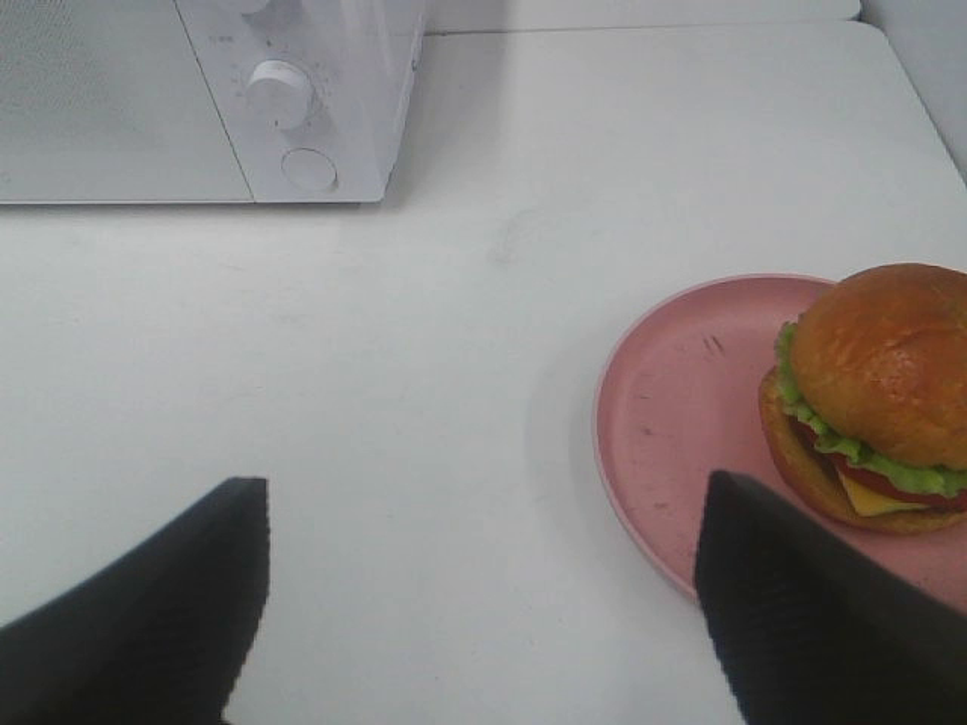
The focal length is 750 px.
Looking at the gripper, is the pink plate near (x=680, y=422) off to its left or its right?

Right.

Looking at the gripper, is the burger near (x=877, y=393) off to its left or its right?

Right.

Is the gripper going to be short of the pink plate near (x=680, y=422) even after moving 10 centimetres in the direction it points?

Yes.

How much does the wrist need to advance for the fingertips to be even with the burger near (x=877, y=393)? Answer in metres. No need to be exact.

0.18 metres.

